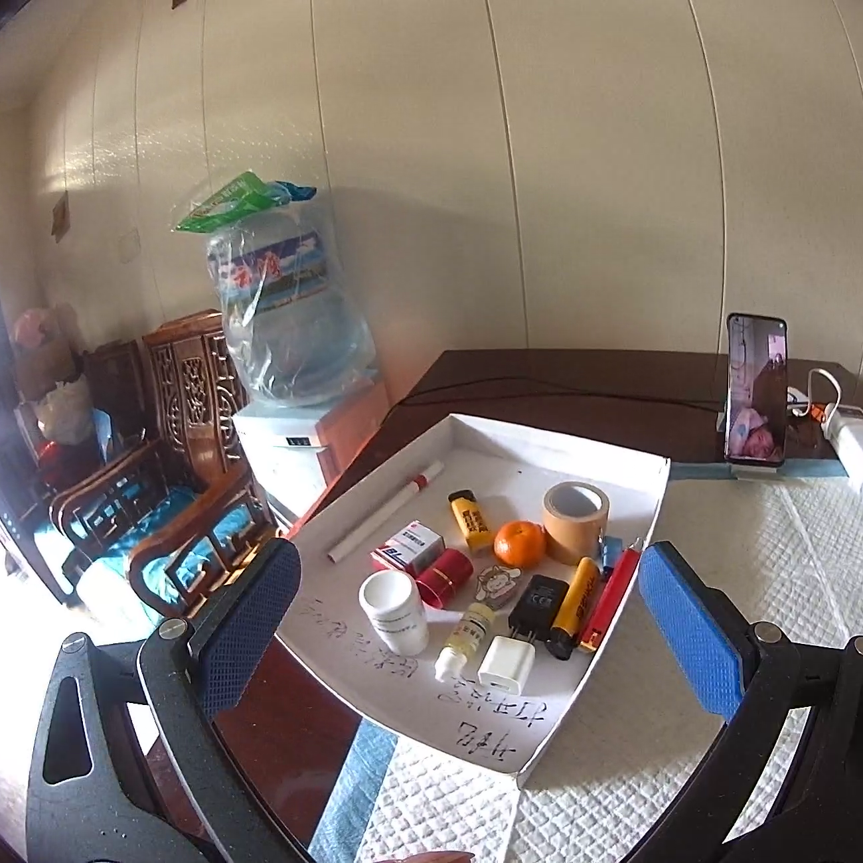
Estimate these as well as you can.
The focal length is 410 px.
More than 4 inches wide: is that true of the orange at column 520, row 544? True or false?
false
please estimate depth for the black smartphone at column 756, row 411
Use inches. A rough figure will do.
around 14 inches
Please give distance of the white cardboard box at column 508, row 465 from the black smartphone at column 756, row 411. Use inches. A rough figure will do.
around 11 inches
